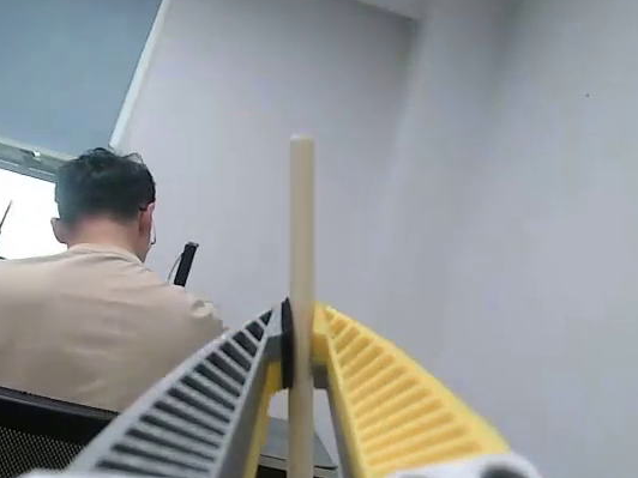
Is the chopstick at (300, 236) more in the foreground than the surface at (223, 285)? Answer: Yes.
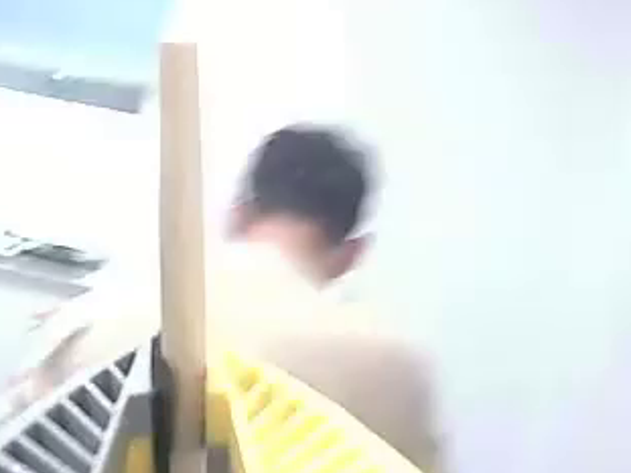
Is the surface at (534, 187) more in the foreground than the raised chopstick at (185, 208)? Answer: No.
